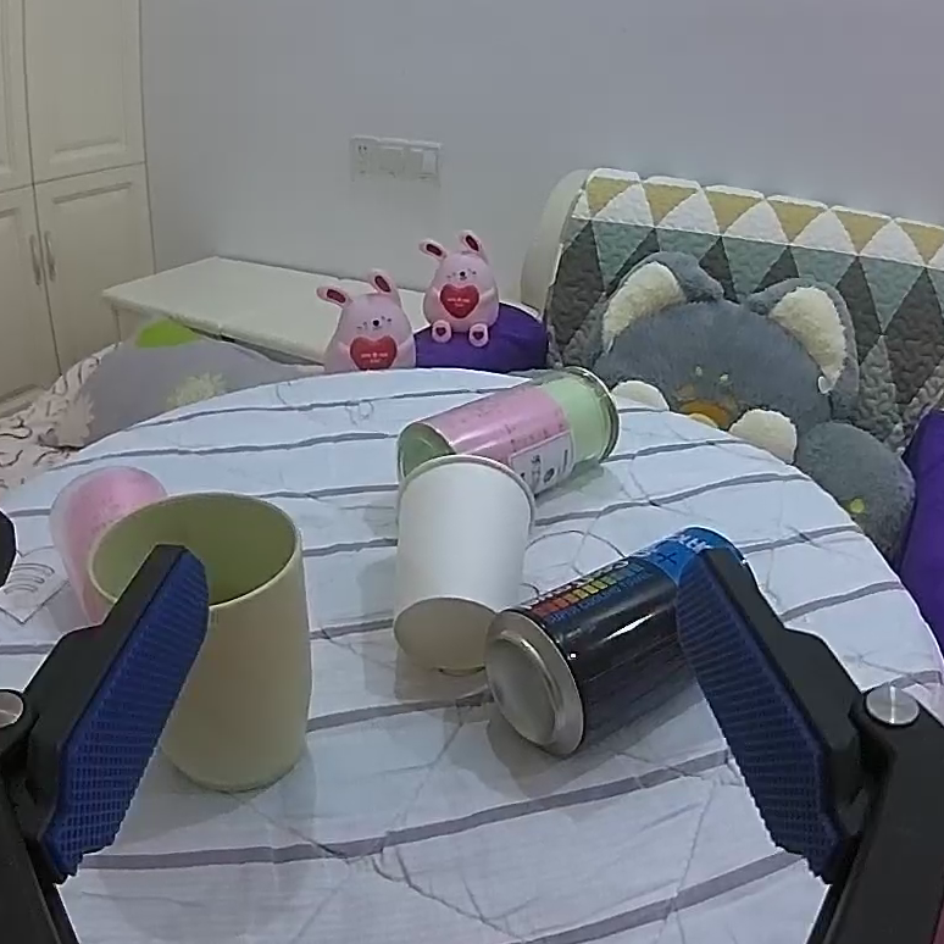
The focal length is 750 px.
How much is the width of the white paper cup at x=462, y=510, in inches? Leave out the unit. 2.3
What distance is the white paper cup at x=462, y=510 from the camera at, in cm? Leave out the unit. 34.3
